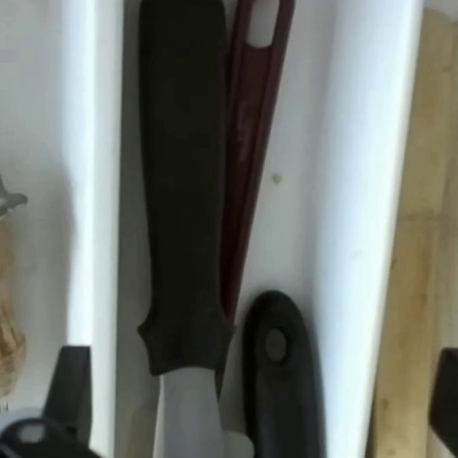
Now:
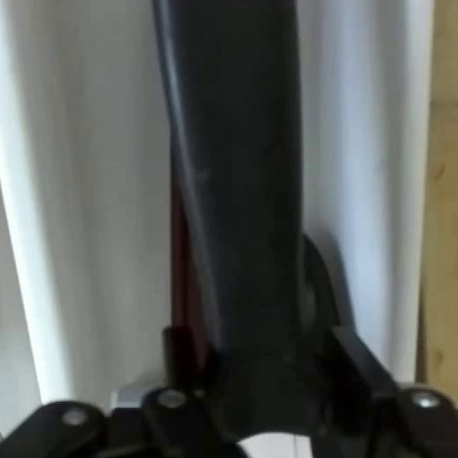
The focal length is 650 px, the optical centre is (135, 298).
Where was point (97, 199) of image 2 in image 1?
[132, 256]
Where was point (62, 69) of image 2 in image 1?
[124, 151]
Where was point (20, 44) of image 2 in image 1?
[119, 131]
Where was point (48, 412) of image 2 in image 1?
on the gripper
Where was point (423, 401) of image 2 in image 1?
on the gripper
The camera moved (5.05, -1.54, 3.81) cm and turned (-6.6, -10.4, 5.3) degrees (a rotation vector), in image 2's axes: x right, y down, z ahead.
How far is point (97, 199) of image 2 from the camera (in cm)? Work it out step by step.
In image 1: (132, 256)
Lens distortion: small
With the camera's turn undone = (132, 256) rotated by (6.6, 10.4, -5.3) degrees = (244, 173)
Parallax in x = 244 - 97 = 147 px
Pixels from centre = 244 - 135 = 109 px
Depth = (focal length * move right - pixels from centre * move ahead) / parallax = (650 * 5.05 - 109 * 3.81) / 147 = (3282.5 - 415.29) / 147 = 2867.21 / 147 = 19.5 cm
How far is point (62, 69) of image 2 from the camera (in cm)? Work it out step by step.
In image 1: (124, 151)
Lens distortion: small
With the camera's turn undone = (124, 151) rotated by (6.6, 10.4, -5.3) degrees = (227, 64)
Parallax in x = 227 - 62 = 165 px
Pixels from centre = 227 - 135 = 92 px
Depth = (focal length * move right - pixels from centre * move ahead) / parallax = (650 * 5.05 - 92 * 3.81) / 165 = (3282.5 - 350.52) / 165 = 2931.98 / 165 = 17.8 cm
